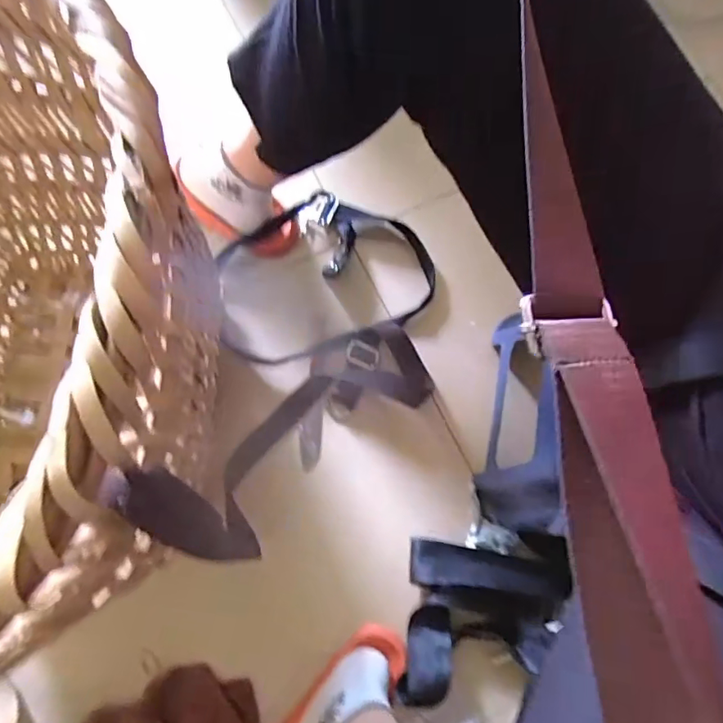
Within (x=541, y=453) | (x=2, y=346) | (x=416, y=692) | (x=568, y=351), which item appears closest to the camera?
(x=568, y=351)

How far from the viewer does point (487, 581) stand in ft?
1.906

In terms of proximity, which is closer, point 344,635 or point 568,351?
point 568,351

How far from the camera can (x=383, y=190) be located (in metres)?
0.683

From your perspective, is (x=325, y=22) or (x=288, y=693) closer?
(x=325, y=22)

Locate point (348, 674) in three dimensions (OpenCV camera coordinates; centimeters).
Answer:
(-1.3, 33.2, 55.1)

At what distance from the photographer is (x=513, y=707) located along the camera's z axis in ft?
1.970

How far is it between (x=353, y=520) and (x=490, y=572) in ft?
0.614

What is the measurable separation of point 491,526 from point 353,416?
21.4 cm

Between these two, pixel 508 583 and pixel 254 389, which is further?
pixel 254 389

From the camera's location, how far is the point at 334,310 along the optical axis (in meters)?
0.685

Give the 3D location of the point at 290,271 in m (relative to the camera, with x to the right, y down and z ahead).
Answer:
(-0.096, -0.121, 0.703)

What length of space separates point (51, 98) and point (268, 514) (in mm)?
503

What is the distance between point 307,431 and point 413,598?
9.88 inches

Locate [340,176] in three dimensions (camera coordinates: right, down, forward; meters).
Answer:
(-0.027, -0.244, 0.683)

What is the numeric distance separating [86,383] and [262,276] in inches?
19.22

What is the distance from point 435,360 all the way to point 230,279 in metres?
0.289

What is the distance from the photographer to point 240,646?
0.619 meters

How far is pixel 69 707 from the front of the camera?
59.2 centimetres

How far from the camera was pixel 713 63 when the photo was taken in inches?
32.72

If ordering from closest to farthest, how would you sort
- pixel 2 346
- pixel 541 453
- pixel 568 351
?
pixel 568 351, pixel 541 453, pixel 2 346

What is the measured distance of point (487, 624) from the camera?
59.7 centimetres

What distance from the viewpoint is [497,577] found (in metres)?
0.582
